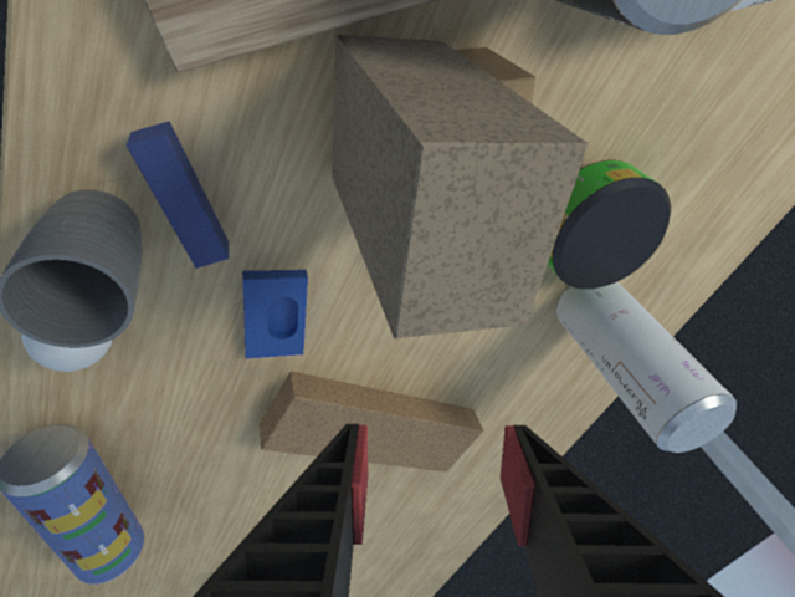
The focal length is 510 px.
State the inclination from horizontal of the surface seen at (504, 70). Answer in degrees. 90
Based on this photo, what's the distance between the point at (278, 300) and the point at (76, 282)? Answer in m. 0.113
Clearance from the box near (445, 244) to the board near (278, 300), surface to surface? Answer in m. 0.065
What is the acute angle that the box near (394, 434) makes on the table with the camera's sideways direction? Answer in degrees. 32
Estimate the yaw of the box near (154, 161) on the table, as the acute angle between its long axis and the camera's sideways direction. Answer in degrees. 79
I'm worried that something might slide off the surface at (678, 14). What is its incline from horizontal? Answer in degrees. 0
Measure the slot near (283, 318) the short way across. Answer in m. 0.020
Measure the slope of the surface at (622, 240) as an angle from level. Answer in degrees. 0
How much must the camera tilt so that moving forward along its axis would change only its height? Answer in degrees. 41
